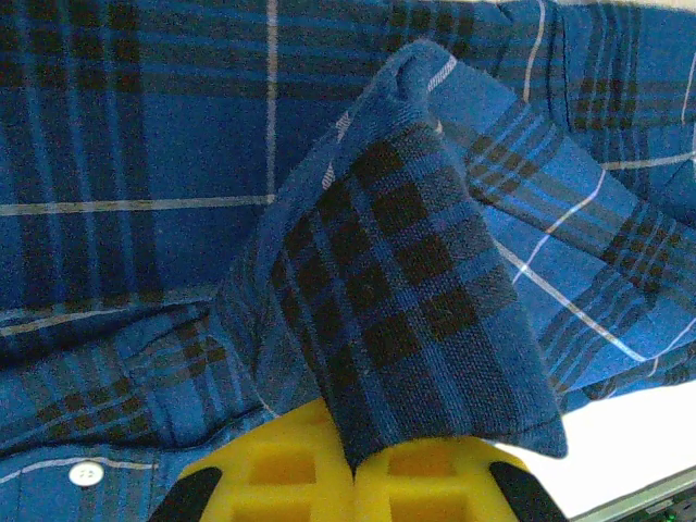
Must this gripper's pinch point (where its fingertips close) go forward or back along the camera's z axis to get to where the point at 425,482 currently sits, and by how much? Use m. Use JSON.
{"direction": "back", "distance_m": 0.035}

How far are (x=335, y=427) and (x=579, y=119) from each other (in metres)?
0.20

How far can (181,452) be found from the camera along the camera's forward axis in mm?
183

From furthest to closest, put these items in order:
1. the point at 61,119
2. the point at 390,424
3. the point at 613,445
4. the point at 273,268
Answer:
the point at 613,445 > the point at 61,119 > the point at 273,268 > the point at 390,424

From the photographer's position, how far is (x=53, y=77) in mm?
126

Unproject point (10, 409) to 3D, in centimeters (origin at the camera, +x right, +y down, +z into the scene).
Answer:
(-12.0, 5.3, 15.0)

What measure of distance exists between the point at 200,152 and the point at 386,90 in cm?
8.9

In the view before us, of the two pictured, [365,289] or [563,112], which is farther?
[563,112]

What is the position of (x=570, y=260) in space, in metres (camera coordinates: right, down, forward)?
(0.106, 0.000, 0.203)

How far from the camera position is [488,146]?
152 mm

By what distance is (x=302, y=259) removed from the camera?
85mm

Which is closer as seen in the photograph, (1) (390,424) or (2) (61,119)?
(1) (390,424)

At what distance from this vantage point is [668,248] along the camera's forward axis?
22.7 centimetres

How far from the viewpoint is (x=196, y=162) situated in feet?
0.49

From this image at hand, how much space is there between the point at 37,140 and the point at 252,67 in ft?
0.23

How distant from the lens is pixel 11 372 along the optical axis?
5.83 inches

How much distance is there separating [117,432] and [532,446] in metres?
0.17

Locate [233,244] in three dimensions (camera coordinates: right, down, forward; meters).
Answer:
(-0.044, -0.006, 0.164)

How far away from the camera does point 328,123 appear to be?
16.2cm

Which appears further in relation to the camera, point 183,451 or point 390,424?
point 183,451

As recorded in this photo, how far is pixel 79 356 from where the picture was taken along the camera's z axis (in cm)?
15.6

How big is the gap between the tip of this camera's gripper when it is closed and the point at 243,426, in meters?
0.12

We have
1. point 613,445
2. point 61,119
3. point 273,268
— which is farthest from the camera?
point 613,445

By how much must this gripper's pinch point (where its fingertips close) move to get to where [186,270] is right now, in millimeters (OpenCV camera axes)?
(-62, -31, 67)

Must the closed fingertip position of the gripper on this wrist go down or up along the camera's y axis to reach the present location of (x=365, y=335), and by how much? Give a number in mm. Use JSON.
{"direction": "up", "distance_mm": 22}

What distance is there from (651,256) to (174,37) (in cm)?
24.4

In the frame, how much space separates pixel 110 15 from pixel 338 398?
131 millimetres
